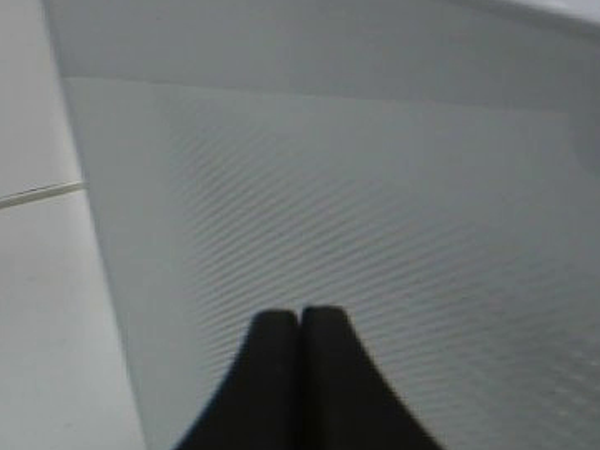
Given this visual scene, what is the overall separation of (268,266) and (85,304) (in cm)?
27.6

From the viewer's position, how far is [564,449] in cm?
16.5

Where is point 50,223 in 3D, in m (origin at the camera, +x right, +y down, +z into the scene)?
(-0.157, -0.001, 0.519)

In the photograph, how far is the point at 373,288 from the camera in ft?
0.591

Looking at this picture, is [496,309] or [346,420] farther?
[496,309]

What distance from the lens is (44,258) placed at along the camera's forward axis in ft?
1.615

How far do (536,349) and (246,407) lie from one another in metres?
0.082

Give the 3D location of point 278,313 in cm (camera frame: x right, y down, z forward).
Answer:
(-0.3, 1.3, 11.7)

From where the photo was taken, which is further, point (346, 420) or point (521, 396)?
point (521, 396)

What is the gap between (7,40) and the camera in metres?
0.740

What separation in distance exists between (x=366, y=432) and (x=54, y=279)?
0.418m

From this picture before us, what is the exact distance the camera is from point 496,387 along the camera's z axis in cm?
17.0

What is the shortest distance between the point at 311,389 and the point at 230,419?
13 mm

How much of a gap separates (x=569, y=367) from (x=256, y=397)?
0.080 metres

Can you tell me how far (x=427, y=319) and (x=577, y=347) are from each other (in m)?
0.034

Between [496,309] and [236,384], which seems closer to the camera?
[236,384]

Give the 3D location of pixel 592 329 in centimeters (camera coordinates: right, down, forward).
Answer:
(5.1, 1.8, 14.3)

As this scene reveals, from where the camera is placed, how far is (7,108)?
0.639 metres

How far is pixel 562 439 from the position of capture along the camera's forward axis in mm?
164

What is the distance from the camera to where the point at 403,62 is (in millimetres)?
141

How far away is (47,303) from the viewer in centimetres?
46.0
